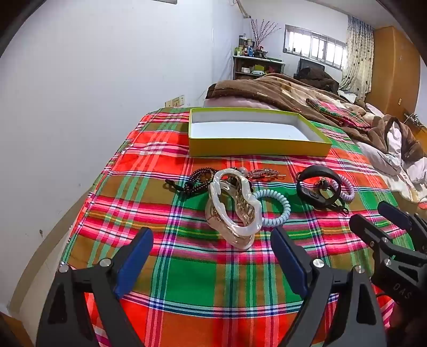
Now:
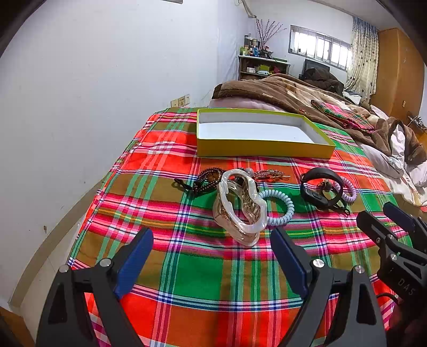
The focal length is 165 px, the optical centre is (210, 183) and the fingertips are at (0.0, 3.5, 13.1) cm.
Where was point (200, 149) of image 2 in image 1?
[192, 149]
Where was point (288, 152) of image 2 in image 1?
[283, 150]
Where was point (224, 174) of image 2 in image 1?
[216, 174]
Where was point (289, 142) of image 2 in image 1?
[284, 140]
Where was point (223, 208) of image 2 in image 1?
[215, 210]
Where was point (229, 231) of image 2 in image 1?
[223, 234]
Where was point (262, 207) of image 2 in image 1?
[256, 208]
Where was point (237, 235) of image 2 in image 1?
[230, 238]
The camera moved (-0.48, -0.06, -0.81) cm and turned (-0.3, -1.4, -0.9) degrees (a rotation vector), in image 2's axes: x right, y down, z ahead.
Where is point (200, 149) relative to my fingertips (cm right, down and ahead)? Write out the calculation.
Match in image 1: (192, 149)
Lens distortion: small
Without the rotation = (192, 149) rotated by (0.3, 1.4, 0.9) degrees = (197, 148)
Parallax in x = 197 − 200 = -3 px, too small to triangulate
Depth by eye ≈ 26.4 cm
Right of the camera = (x − centre x) × depth / focal length = (200 − 210) × 26.4 / 165 = -1.6 cm
Down from the camera = (y − centre y) × depth / focal length = (149 − 183) × 26.4 / 165 = -5.4 cm
Offset = (right, down, depth) − fingertips = (-1.6, -5.4, 26.4) − (0.0, 3.5, 13.1) = (-1.6, -8.9, 13.3) cm
Between the fingers? no
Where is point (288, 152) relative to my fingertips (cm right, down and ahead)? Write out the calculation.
Match in image 1: (283, 150)
Lens distortion: small
Without the rotation = (283, 150) rotated by (0.3, 1.4, 0.9) degrees = (288, 150)
Parallax in y = 150 − 152 = -2 px, too small to triangulate
Depth by eye ≈ 27.0 cm
Right of the camera ≈ 13.9 cm
Down from the camera ≈ -5.6 cm
Offset = (right, down, depth) − fingertips = (13.9, -5.6, 27.0) − (0.0, 3.5, 13.1) = (13.9, -9.1, 13.9) cm
Between the fingers? no
